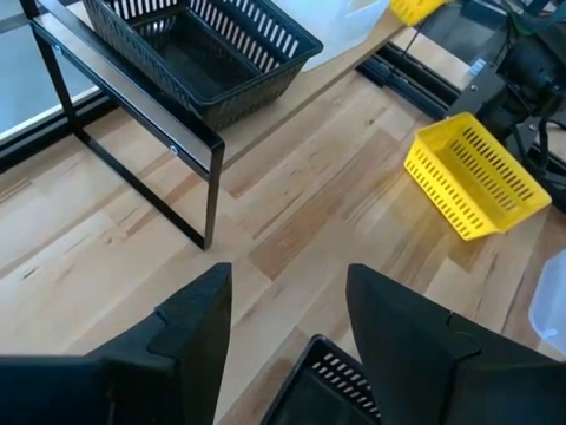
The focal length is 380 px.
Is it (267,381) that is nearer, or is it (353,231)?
(267,381)

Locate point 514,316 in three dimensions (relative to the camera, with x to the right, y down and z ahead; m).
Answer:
(0.263, 0.119, 0.444)

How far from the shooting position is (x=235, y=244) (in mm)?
397

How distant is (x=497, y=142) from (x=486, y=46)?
2.051 metres

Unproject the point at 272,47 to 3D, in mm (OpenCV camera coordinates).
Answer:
(-8, -126, 294)

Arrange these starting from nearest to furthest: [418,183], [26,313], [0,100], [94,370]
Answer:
[94,370] < [26,313] < [418,183] < [0,100]

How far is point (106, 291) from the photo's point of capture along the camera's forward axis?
34.0 cm

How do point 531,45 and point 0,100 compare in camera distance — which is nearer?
point 531,45

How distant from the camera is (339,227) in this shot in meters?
0.444

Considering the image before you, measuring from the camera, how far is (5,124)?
1319 millimetres

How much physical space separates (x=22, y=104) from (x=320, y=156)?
139.8 centimetres

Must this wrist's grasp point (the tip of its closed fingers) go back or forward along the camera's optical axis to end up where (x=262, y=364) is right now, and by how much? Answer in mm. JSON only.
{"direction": "forward", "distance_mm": 235}

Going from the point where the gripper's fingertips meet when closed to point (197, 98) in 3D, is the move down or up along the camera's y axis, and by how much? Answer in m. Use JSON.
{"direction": "up", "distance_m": 0.085}

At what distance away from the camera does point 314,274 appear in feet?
1.329

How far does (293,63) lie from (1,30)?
1875 mm

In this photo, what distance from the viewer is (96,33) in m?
0.268

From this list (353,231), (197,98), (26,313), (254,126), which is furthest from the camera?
(353,231)

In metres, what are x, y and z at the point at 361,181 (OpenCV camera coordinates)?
(0.098, -0.039, 0.489)

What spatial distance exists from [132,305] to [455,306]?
0.341 meters

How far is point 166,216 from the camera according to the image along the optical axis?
15.43 inches

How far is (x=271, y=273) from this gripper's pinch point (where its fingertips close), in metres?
0.287

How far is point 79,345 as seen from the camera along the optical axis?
31.2 centimetres

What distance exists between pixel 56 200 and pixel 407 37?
60.6 centimetres

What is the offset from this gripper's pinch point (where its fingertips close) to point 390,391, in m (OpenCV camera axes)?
(0.019, 0.017, -0.029)

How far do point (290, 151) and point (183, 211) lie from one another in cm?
16.0

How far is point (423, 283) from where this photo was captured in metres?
0.435
